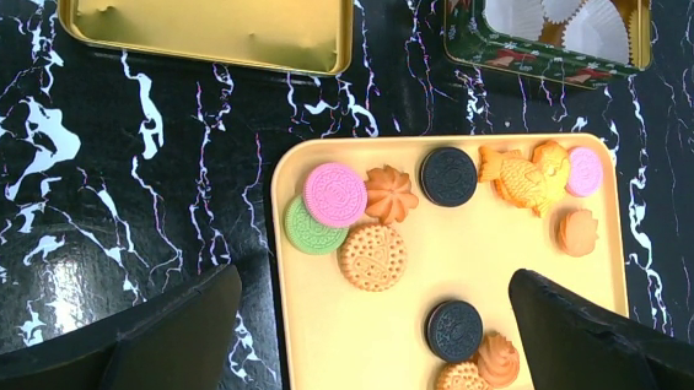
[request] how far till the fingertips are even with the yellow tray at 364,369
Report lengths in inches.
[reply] Roughly 2 inches ahead of the tips.
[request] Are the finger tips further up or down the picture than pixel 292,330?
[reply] The finger tips are further up in the picture.
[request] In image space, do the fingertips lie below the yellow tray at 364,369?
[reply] No.
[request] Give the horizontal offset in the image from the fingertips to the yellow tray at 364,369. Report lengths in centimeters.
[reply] 1 centimeter left to line up with the yellow tray at 364,369.
